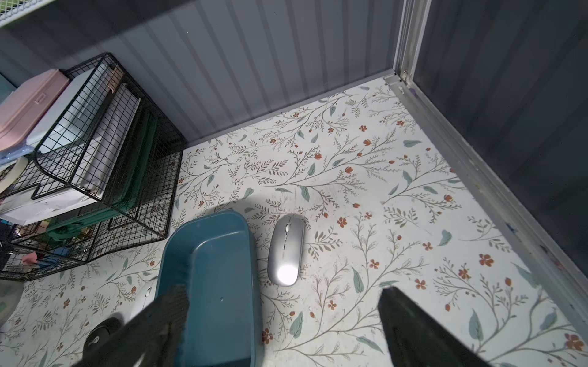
fingertip-to-grey mouse distance	266 millimeters
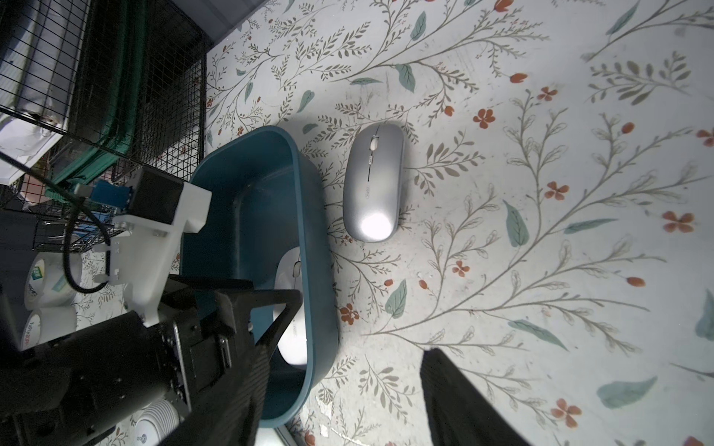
fingertip-to-grey mouse at column 373, row 175 distance	165 millimeters
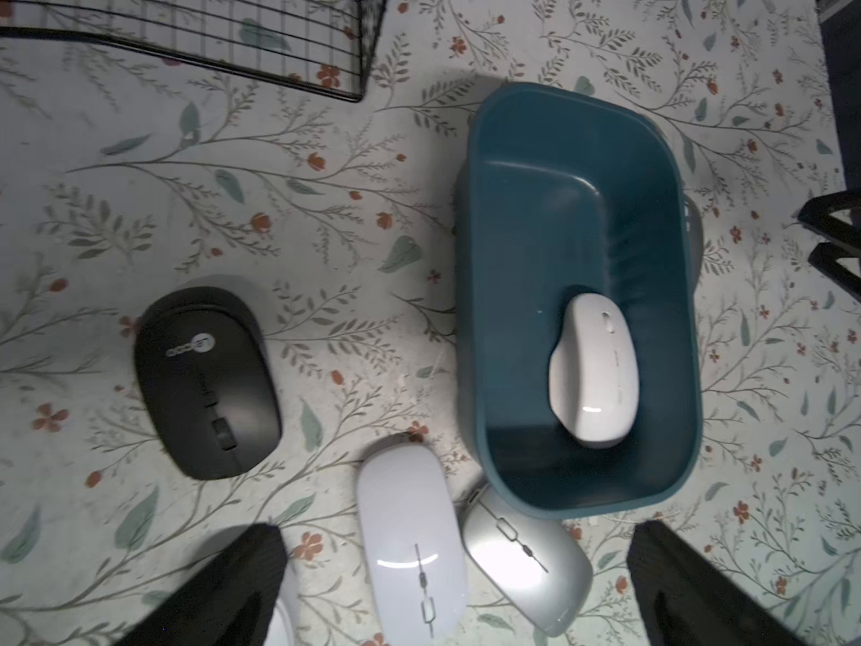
fingertip-to-teal storage box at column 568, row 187 distance	284 millimeters
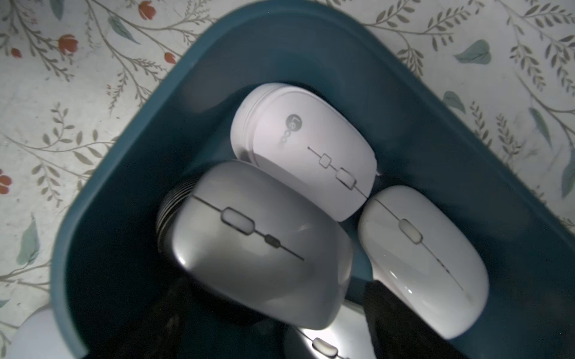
fingertip-to-dark teal storage box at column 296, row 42 distance	108 millimeters
